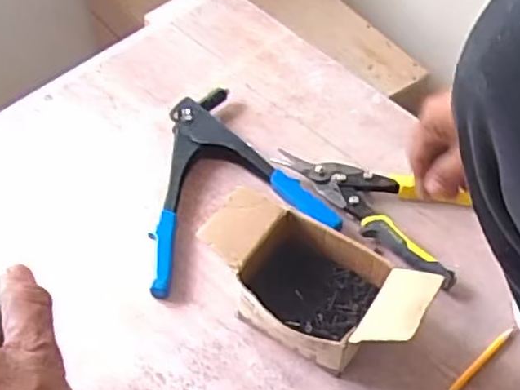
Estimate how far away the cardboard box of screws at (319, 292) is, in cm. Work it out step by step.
Edge pixels: (197, 233), (414, 336)
Real size ≈ 23.1 cm
Size in the image = √((414 − 197)² + (336 − 233)²) = 240 px
Focal length ≈ 640 px
Depth = focal length × real size ÷ size in the image = 640 × 23.1 ÷ 240 = 61.6 cm
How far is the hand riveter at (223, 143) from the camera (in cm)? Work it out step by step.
Edge pixels: (170, 111), (169, 295)
Real size ≈ 20.9 cm
Size in the image = √((170 − 169)² + (295 − 111)²) = 184 px
Depth = focal length × real size ÷ size in the image = 640 × 20.9 ÷ 184 = 72.7 cm
